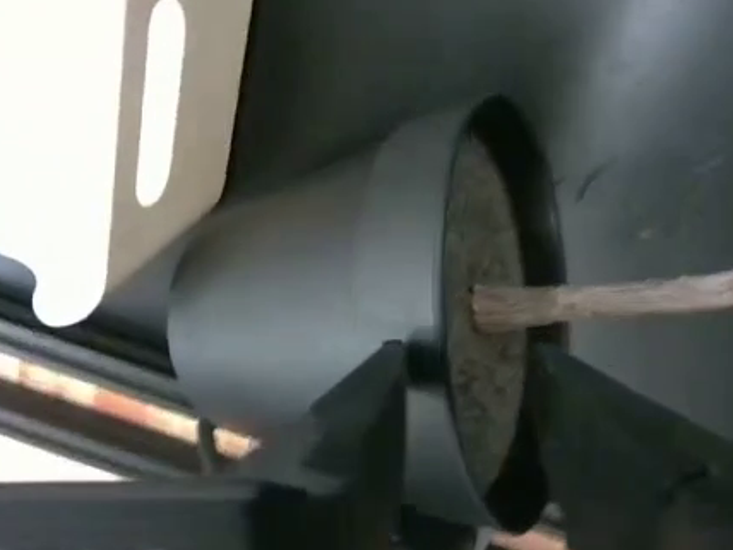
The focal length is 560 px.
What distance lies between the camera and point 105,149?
15.3 cm

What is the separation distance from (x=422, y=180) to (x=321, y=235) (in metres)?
0.032

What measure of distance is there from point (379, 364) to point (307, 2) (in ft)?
0.505

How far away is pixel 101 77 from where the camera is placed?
5.69 inches

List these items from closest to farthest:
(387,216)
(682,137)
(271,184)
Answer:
(387,216), (682,137), (271,184)

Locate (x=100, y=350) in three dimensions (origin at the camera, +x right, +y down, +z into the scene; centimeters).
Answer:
(-12.7, 3.6, 27.9)

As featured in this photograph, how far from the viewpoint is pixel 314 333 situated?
0.464 feet

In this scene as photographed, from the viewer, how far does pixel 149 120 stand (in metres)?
0.165

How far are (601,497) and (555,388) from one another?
1.9 centimetres

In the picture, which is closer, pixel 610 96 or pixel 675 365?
pixel 610 96

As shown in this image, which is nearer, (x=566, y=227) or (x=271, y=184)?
(x=566, y=227)

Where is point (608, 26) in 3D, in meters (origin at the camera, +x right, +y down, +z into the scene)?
(0.080, -0.082, 0.175)

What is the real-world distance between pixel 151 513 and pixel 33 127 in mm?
253

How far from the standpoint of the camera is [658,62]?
175 millimetres

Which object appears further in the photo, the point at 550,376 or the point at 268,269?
the point at 268,269

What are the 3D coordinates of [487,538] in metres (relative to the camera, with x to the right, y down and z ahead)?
(0.056, 0.122, 0.252)

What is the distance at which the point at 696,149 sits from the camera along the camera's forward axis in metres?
0.182

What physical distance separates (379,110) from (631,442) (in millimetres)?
166

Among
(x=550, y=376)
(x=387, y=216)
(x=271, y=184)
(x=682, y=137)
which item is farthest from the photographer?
(x=271, y=184)

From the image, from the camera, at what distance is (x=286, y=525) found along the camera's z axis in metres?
0.038

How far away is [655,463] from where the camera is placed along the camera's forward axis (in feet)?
0.194

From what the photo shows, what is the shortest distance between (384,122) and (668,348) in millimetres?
144

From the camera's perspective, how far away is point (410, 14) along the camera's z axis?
190 mm
